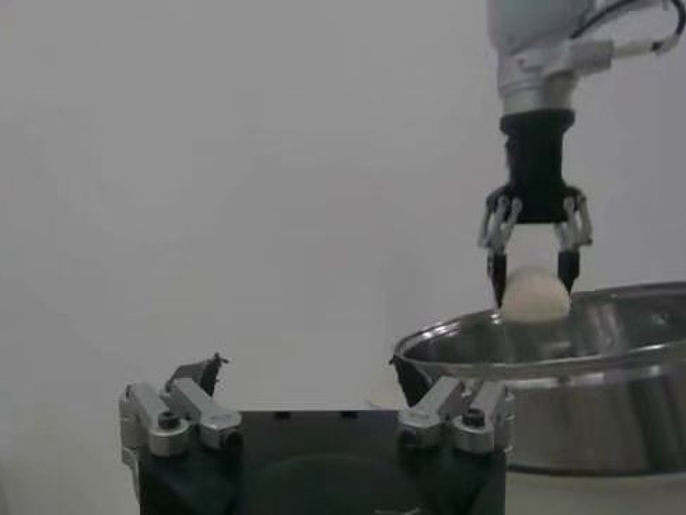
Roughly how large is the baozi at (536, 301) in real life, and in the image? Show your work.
Real size ≈ 5.5 cm
Endpoints: (536, 266), (536, 322)
Size in the image = 322 - 266 = 56 px
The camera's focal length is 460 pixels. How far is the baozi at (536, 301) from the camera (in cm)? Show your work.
Depth = focal length * real size / size in the image = 460 * 5.5 / 56 = 45.2 cm
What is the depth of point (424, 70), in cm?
71.3
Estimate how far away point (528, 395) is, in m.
0.291
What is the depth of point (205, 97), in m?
0.690
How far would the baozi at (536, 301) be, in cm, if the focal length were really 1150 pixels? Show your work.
Depth = focal length * real size / size in the image = 1150 * 5.5 / 56 = 112.9 cm
